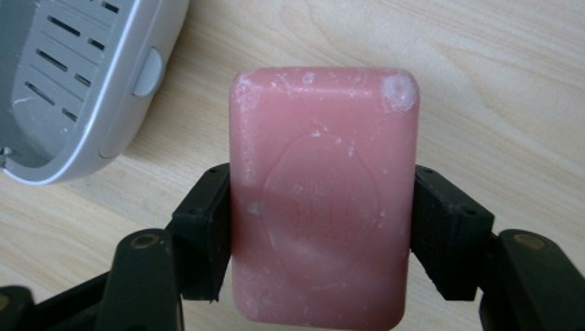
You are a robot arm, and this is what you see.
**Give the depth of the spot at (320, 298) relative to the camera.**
The distance from the camera to the spot at (320, 298) comes out to 8.4 cm.

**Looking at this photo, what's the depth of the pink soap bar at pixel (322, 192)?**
In camera coordinates, the pink soap bar at pixel (322, 192) has a depth of 7.9 cm.

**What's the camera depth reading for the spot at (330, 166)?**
The z-distance from the camera to the spot at (330, 166) is 7.8 cm.

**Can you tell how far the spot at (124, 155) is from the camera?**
The spot at (124, 155) has a depth from the camera of 16.9 cm.

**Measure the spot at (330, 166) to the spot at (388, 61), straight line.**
The estimated distance from the spot at (388, 61) to the spot at (330, 166) is 9.3 cm.

